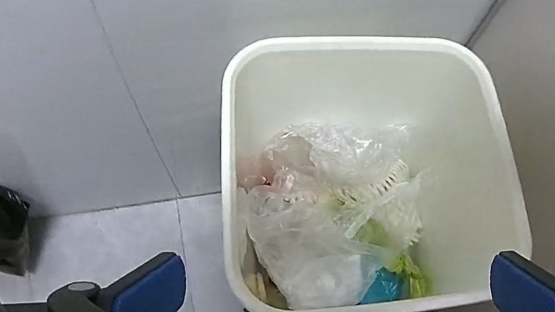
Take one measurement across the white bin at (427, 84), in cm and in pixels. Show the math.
True size ~ 21.3 cm
Edges: (222, 187), (513, 162)
Size in the image = sqrt((513 - 222)**2 + (187 - 162)**2) = 292 px
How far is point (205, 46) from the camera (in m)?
0.396
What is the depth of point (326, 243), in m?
0.455
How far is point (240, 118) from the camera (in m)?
0.398
